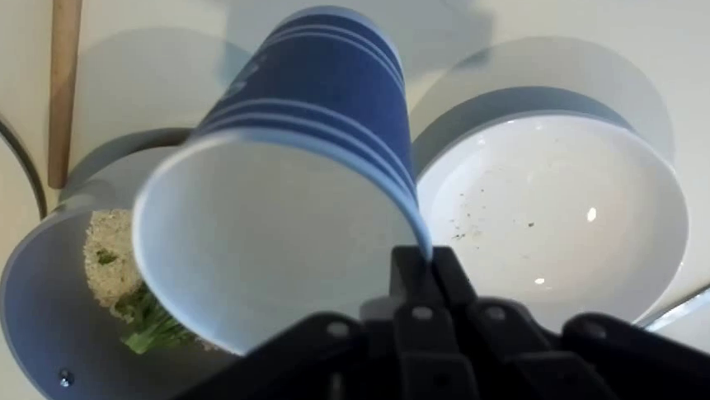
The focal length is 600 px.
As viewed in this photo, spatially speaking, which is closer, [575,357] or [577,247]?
[575,357]

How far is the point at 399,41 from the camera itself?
1.294ft

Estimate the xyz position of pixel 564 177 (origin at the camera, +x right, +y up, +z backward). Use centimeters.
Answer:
(14.1, 1.5, -42.2)

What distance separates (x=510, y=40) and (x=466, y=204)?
11.3cm

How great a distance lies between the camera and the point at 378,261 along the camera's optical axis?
19.1 centimetres

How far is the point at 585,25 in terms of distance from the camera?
0.38 metres

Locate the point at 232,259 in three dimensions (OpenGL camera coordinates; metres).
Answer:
(-0.040, -0.019, -0.193)

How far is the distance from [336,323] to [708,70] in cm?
36.6

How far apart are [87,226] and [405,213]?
350 mm

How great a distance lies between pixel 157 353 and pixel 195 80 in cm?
21.7

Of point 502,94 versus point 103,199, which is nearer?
point 103,199

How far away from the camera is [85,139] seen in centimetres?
43.7

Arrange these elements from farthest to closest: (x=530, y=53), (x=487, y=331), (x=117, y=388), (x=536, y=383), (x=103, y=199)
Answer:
(x=117, y=388), (x=530, y=53), (x=103, y=199), (x=487, y=331), (x=536, y=383)

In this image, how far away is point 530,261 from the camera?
17.81 inches

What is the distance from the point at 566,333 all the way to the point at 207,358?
40.4cm

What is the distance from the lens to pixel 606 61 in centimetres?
39.3

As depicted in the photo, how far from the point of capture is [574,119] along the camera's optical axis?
354 mm

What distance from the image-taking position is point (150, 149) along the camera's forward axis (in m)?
0.40

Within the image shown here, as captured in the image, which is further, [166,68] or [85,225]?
[85,225]

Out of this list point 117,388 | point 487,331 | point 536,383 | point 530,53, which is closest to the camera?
point 536,383

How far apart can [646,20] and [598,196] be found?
116 mm

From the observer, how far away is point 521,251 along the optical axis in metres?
0.45

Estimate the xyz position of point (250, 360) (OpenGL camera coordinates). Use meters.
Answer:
(-0.019, -0.029, -0.108)
